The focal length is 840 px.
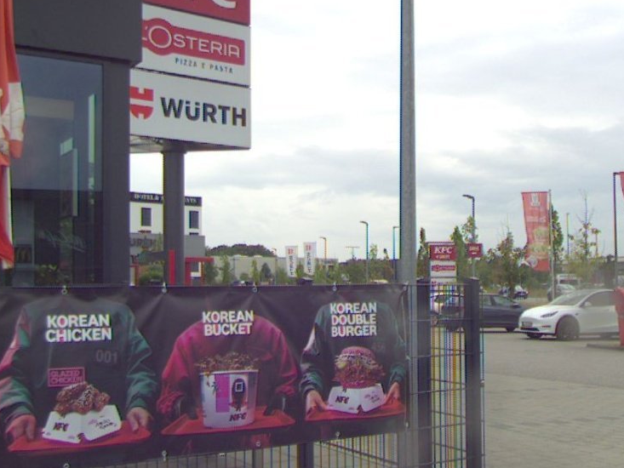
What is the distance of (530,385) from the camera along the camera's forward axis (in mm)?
11504

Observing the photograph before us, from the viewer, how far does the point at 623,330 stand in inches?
869

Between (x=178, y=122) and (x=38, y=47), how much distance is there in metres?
36.2

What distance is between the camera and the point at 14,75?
20.8 ft

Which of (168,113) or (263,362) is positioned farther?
(168,113)

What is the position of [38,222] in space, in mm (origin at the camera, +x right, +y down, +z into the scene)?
(-19828, -756, 60671)

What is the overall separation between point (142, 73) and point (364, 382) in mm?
42526

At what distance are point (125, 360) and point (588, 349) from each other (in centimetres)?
1676

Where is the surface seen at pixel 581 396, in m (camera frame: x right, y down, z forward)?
(3.33, 1.93, 10.30)

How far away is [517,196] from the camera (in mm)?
43094

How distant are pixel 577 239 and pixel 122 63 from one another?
31.8 meters

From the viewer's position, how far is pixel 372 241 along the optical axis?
78.4 metres

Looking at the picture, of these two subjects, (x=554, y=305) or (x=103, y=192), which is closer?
(x=103, y=192)

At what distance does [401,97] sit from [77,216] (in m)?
59.9

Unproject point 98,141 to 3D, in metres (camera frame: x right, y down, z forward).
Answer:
(-2.76, -1.14, 10.86)

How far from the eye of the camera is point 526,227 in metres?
43.0

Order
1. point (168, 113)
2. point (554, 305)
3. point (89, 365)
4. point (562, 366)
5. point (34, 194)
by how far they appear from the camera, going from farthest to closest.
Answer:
point (34, 194) → point (168, 113) → point (554, 305) → point (562, 366) → point (89, 365)

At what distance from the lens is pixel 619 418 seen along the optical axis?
8.50 m

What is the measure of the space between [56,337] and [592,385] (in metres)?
9.46

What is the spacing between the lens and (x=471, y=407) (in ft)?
30.1

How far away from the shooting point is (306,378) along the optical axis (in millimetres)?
4352

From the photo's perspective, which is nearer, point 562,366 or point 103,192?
point 103,192

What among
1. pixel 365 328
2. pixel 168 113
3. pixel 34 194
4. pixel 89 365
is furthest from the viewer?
pixel 34 194
